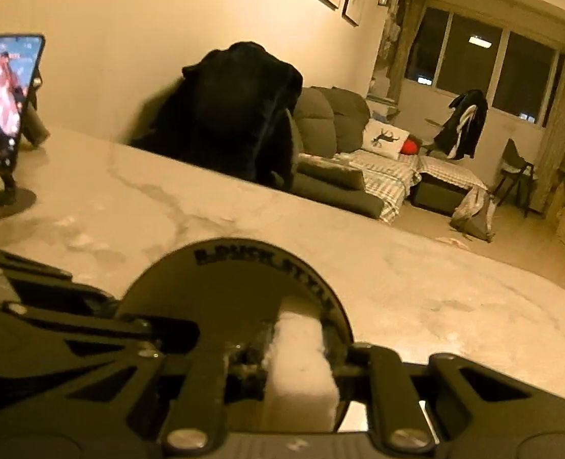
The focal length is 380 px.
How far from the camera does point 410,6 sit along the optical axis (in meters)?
3.629

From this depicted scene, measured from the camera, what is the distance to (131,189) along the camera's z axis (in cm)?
50.9

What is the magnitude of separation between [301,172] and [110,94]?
0.710 meters

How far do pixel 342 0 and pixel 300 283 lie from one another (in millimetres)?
2823

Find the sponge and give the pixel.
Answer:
(297, 334)

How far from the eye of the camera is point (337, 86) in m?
2.987

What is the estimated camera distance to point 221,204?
0.512 m

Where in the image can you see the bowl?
(228, 284)

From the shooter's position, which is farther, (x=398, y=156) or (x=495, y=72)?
(x=495, y=72)

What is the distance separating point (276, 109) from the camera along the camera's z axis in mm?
1169

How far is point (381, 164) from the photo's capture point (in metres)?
2.629

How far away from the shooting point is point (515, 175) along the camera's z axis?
3.608 m

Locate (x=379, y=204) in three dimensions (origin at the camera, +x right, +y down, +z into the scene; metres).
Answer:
(0.356, -0.093, 1.358)

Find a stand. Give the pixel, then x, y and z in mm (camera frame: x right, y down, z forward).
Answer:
[6, 203], at (-355, -35, 391)

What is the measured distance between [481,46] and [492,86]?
1.666 feet

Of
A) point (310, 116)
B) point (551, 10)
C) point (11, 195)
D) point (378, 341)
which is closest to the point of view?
point (378, 341)

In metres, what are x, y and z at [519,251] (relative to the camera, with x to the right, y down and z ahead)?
(1.916, 0.168, 2.642)

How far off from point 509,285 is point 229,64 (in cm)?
104.7

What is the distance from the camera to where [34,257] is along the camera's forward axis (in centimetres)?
31.5

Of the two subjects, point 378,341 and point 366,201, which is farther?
point 366,201
